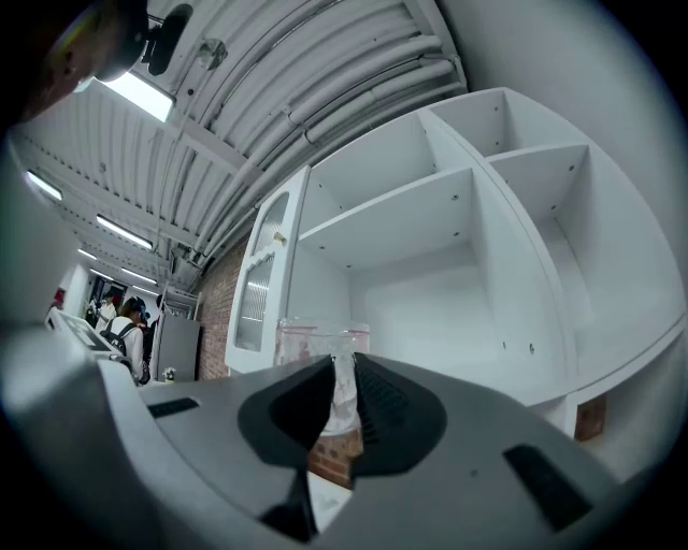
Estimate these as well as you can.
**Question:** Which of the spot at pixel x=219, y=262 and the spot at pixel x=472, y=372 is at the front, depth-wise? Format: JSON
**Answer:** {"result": "spot at pixel x=472, y=372"}

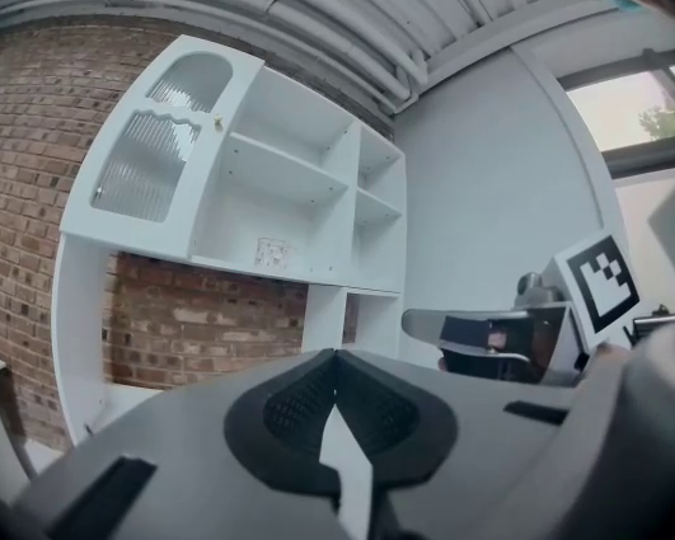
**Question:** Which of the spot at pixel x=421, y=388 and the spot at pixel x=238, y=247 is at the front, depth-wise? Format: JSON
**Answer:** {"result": "spot at pixel x=421, y=388"}

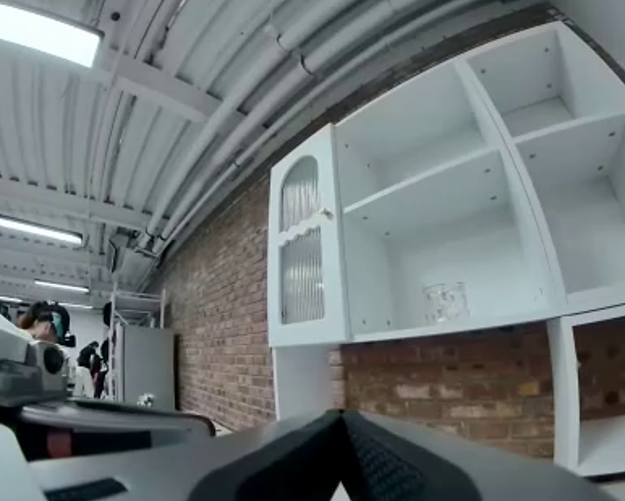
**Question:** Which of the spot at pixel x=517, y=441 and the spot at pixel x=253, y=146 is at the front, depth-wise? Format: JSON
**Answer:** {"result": "spot at pixel x=517, y=441"}

